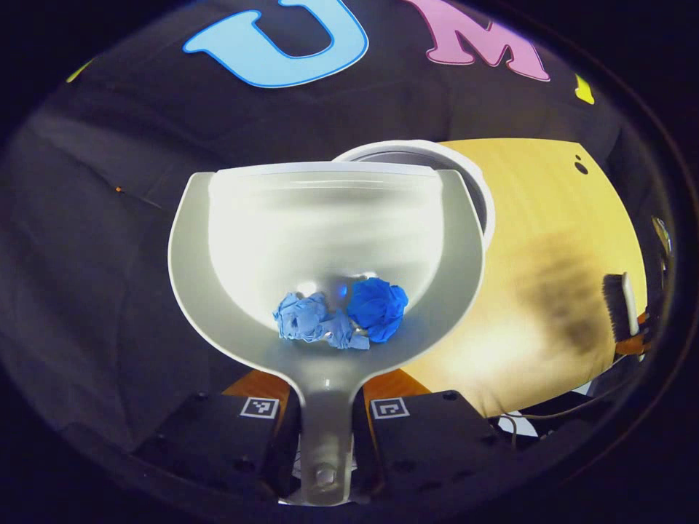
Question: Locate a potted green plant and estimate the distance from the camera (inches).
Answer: I can't see the potted green plant here.

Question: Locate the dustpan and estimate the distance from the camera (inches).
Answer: (237, 291), 6 inches

